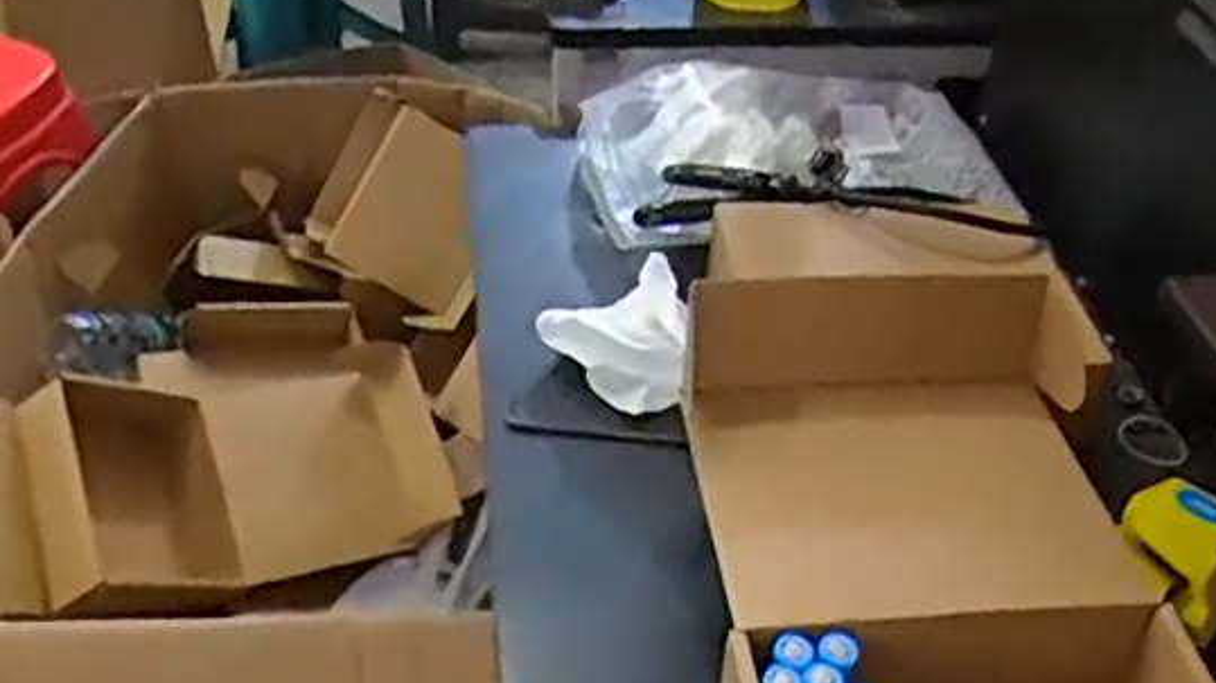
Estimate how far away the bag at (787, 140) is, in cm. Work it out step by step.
Endpoints: (579, 165), (975, 134)
Physical size ≈ 22.8 cm
Apparent size = √((975 − 579)² + (165 − 134)²) = 397 px
Focal length ≈ 1290 px
Depth = focal length × physical size / apparent size = 1290 × 22.8 / 397 = 74.1 cm
